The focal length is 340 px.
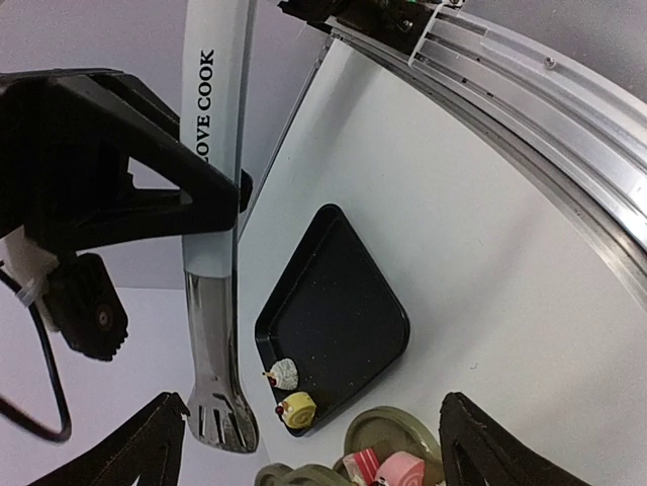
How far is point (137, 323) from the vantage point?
2.527 feet

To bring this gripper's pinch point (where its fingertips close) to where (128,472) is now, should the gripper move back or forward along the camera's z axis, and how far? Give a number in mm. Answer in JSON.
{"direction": "back", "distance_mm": 34}

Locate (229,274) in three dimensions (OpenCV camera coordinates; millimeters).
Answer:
(-33, 15, 131)

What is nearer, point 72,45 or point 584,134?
point 584,134

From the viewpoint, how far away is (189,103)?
10.5 cm

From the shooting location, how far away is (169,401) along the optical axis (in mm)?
85

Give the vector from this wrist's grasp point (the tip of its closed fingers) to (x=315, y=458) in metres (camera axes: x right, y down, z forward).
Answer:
(0.003, 0.317, 0.403)

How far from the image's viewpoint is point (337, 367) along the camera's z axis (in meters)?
0.47

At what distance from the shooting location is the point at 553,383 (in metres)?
0.23

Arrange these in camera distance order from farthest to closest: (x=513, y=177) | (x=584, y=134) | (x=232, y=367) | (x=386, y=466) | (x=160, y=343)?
(x=160, y=343) > (x=386, y=466) > (x=513, y=177) > (x=584, y=134) > (x=232, y=367)

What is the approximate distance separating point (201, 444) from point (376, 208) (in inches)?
23.91

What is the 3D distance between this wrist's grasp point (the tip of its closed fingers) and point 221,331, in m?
0.06

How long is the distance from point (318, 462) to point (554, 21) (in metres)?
0.67

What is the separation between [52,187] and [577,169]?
32.8 cm

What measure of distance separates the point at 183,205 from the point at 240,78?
46 millimetres

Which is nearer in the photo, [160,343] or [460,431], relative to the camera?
[460,431]

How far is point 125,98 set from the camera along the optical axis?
0.12 meters

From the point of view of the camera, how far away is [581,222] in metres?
0.22

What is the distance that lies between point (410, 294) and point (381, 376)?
4.49 inches

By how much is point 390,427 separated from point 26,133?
16.95 inches

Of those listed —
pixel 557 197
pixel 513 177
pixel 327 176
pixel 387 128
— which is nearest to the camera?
pixel 557 197

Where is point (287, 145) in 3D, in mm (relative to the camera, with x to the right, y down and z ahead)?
(-52, -176, 642)

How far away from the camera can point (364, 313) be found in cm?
43.7

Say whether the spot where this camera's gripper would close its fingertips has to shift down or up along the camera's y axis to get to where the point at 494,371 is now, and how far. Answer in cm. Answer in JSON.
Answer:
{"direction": "down", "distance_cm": 7.3}

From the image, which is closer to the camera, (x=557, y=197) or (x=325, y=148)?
(x=557, y=197)

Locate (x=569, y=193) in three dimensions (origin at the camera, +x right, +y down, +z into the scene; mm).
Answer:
(212, -36, 230)

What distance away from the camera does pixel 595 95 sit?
0.643ft
